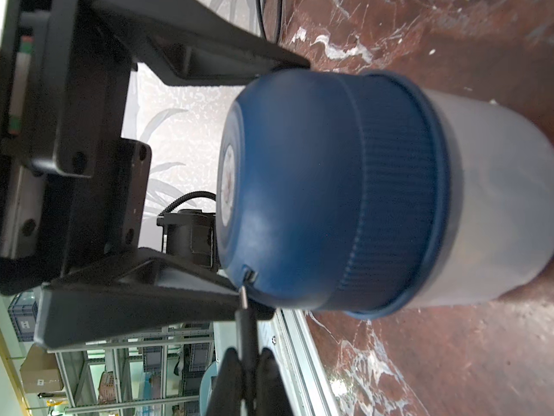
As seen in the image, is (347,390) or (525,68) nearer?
(525,68)

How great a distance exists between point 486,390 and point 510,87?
0.120 metres

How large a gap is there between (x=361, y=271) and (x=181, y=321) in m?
0.061

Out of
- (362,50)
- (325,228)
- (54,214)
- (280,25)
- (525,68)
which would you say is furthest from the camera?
(280,25)

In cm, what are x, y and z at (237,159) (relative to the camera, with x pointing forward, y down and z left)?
(9.2, -1.4, 1.3)

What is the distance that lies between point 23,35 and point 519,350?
0.209m

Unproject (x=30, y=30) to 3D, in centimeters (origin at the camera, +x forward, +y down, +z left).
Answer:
(8.3, -5.4, 8.0)

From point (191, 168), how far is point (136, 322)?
2.142 feet

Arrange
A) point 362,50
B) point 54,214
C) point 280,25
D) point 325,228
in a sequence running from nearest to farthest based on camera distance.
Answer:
point 325,228 < point 54,214 < point 362,50 < point 280,25

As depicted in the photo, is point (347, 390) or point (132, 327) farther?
point (347, 390)

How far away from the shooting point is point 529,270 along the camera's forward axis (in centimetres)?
11.2

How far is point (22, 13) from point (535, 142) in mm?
178

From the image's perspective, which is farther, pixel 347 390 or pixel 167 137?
pixel 167 137

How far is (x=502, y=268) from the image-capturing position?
0.105 meters

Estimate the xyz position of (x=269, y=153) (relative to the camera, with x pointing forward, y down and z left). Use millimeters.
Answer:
(83, -15, 3)

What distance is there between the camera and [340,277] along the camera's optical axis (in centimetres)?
8.9

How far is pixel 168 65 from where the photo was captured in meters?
0.124

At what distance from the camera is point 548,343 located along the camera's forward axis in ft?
0.389

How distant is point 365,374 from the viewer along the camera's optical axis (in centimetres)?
21.4

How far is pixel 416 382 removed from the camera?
0.173m

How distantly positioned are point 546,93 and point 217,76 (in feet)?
0.428

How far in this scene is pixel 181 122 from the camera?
64.1 cm

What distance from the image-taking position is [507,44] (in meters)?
0.132
